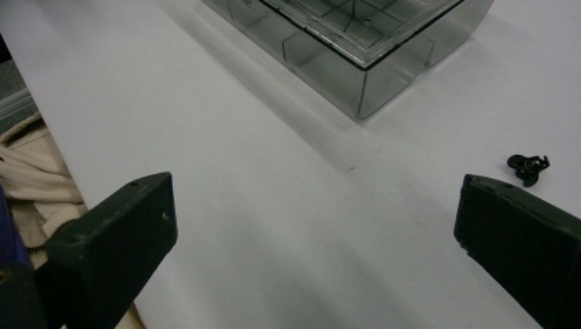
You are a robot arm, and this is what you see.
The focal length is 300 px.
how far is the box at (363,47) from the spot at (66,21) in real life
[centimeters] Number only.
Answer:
25.8
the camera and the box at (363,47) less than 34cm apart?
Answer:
Yes.
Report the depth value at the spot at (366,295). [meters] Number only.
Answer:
0.129
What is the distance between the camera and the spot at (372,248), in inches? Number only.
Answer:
5.4
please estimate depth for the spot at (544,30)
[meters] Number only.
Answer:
0.200
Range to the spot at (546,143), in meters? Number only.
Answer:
0.158
